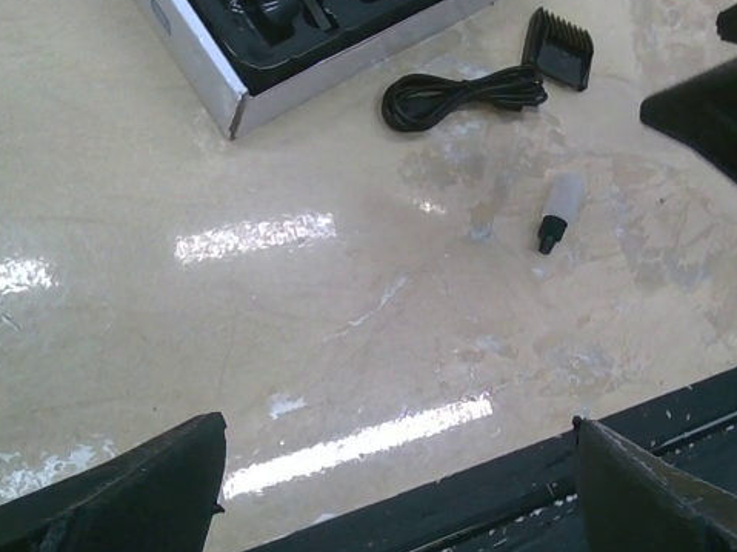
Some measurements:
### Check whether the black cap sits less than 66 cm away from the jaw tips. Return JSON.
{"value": true}

